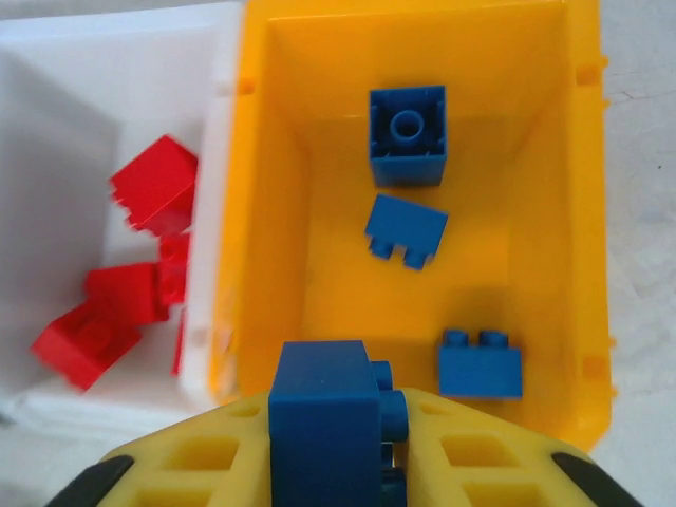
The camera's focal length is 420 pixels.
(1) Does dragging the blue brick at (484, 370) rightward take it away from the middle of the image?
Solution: yes
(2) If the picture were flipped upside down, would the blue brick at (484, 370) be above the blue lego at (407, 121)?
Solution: yes
